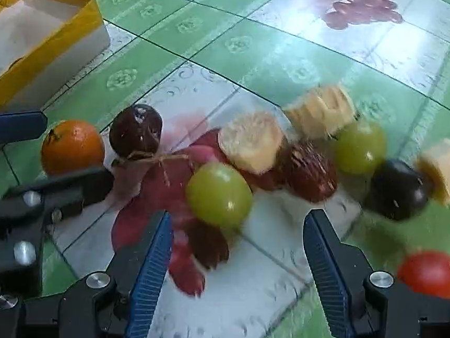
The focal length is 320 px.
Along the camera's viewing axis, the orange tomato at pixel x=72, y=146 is one hundred forty-four millimetres out.
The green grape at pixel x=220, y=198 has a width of twenty-eight millimetres.
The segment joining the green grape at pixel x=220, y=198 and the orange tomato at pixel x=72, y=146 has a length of seventy-eight millimetres.
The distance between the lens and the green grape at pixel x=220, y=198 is one hundred twenty-eight millimetres.
